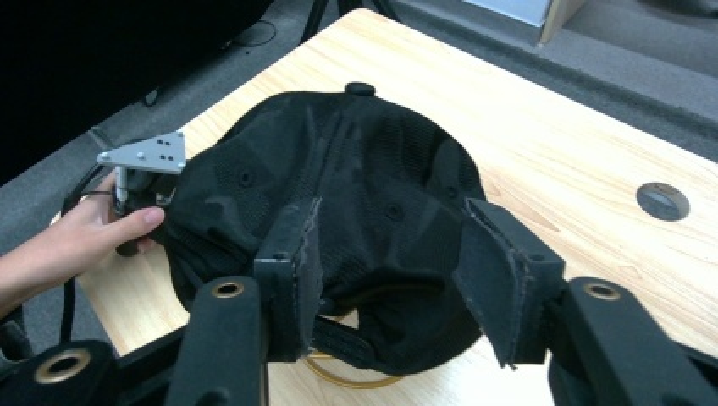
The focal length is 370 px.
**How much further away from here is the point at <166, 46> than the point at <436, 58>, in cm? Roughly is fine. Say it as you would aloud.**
eighty-seven centimetres

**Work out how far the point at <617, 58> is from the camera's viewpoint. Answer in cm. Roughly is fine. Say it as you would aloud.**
one hundred thirty-six centimetres

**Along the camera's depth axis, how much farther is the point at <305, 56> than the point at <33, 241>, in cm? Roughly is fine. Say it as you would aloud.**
twenty-six centimetres

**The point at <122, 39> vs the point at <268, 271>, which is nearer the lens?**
the point at <268, 271>

